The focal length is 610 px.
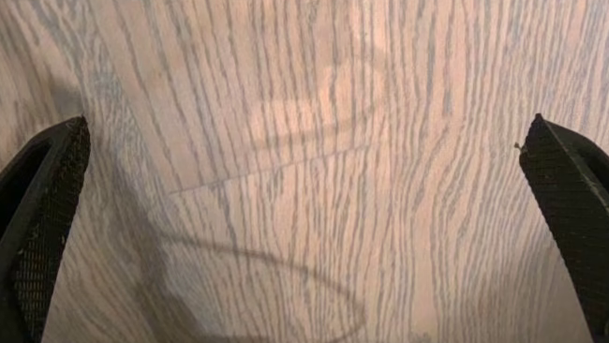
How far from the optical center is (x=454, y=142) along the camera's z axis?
0.352m

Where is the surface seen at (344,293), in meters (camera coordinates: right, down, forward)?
(0.025, 0.085, 0.429)

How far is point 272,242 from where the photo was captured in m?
0.374

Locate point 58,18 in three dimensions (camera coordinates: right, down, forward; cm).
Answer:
(-10.5, -6.5, 24.6)

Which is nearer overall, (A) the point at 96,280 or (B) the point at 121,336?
(A) the point at 96,280

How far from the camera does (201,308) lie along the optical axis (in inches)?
15.88

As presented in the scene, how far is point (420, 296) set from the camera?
45.4cm

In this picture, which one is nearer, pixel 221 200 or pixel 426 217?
pixel 221 200

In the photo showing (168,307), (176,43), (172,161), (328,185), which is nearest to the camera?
(176,43)

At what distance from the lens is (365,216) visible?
1.242 ft

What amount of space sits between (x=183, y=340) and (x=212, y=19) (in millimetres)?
250

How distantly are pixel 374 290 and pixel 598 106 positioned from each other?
188 millimetres

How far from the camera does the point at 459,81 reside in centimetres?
32.2

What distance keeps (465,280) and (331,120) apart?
0.653 ft

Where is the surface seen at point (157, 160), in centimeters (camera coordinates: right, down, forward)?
(-7.8, -0.6, 31.0)

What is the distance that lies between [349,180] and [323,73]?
0.256ft

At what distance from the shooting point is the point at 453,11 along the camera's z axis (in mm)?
292

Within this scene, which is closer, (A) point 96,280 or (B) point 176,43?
(B) point 176,43

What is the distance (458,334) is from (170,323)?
0.239 meters

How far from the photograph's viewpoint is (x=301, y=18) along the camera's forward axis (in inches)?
10.84

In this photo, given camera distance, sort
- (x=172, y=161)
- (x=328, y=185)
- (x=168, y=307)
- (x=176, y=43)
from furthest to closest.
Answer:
(x=168, y=307), (x=328, y=185), (x=172, y=161), (x=176, y=43)

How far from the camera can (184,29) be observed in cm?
26.4

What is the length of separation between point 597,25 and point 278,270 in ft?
0.755
